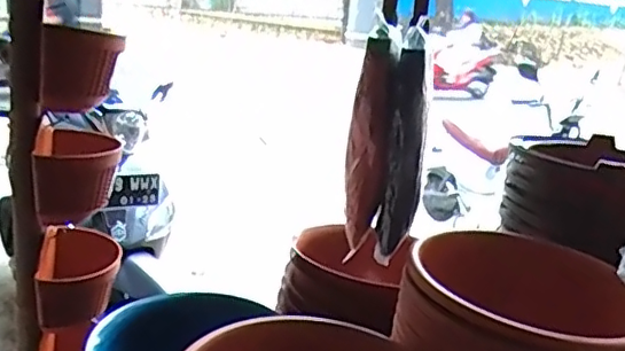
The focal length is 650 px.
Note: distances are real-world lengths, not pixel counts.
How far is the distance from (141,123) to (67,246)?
105.4 centimetres

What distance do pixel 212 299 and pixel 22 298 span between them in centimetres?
29.6

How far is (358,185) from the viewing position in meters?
0.838

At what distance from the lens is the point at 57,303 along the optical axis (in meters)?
0.998

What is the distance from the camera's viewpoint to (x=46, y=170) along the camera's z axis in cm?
93.8

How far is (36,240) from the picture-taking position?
3.318 ft

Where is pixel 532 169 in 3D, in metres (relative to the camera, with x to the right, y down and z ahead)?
(0.326, -0.009, 0.964)

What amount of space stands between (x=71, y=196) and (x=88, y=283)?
145mm

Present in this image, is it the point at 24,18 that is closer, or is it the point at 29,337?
the point at 24,18

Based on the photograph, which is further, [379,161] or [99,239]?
[99,239]

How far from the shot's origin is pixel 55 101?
0.914 m

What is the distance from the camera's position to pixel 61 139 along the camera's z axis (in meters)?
1.066

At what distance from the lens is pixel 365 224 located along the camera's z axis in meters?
0.859

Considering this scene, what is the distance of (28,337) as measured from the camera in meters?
1.034

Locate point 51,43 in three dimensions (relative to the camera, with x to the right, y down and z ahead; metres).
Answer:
(-0.340, -0.172, 0.842)

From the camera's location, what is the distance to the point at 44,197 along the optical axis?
959 millimetres

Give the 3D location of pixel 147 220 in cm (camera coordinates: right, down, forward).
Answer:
(-49.8, 13.7, 194.8)

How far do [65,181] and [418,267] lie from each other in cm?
53.0

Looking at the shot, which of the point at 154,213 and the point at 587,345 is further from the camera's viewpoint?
the point at 154,213

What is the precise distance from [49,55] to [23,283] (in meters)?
0.386

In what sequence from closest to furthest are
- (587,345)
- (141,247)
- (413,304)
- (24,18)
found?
(587,345) → (413,304) → (24,18) → (141,247)

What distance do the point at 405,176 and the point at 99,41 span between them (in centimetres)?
46.2

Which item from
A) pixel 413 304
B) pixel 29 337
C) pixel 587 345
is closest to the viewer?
pixel 587 345
